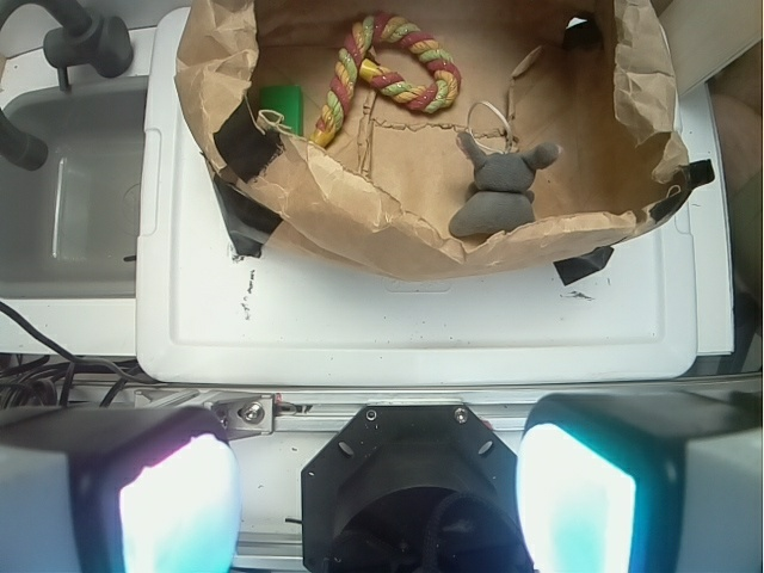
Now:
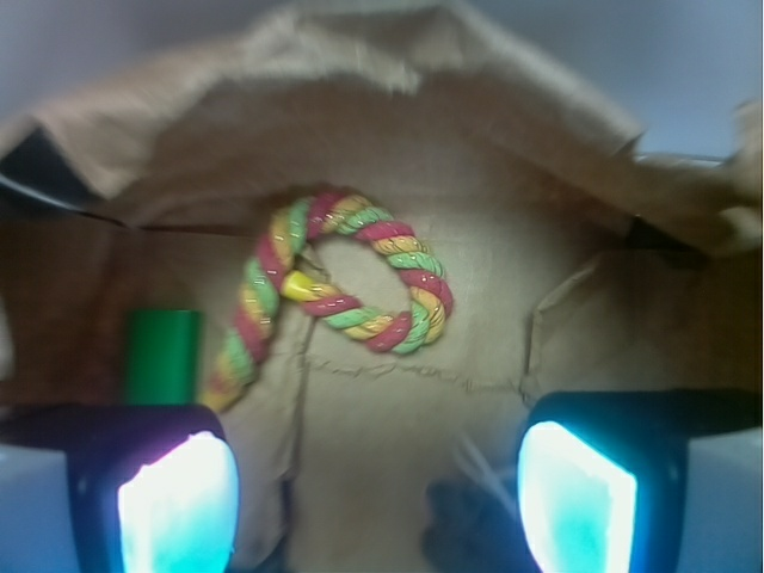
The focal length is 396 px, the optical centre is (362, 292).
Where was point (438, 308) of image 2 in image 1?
[453, 79]
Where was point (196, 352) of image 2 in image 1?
[300, 117]
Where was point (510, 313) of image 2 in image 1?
[495, 90]
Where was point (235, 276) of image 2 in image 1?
[323, 69]
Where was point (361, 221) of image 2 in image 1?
[405, 29]
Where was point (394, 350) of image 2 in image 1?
[427, 109]
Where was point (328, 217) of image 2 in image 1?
[386, 26]
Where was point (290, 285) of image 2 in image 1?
[363, 67]
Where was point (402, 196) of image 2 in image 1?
[428, 20]
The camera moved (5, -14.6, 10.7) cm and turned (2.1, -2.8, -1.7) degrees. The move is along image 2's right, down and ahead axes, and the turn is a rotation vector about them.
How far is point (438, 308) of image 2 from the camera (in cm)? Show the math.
Same point in image 1: (453, 79)
Lens distortion: small
Without the rotation = (453, 79) rotated by (-2.1, 2.8, 1.7) degrees = (478, 98)
Shift in y = 98 - 308 = -210 px
Pixels from centre = 98 - 292 = -194 px
Depth = (focal length * move down - pixels from centre * move ahead) / shift = (396 * (-14.6) - (-194) * 10.7) / (-210) = (-5781.6 - (-2075.8)) / (-210) = -3705.8 / (-210) = 17.6 cm
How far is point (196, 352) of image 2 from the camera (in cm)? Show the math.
Same point in image 1: (300, 117)
Lens distortion: small
Without the rotation = (300, 117) rotated by (-2.1, 2.8, 1.7) degrees = (325, 134)
Shift in y = 134 - 352 = -218 px
Pixels from centre = 134 - 292 = -158 px
Depth = (focal length * move down - pixels from centre * move ahead) / shift = (396 * (-14.6) - (-158) * 10.7) / (-218) = (-5781.6 - (-1690.6)) / (-218) = -4091 / (-218) = 18.8 cm
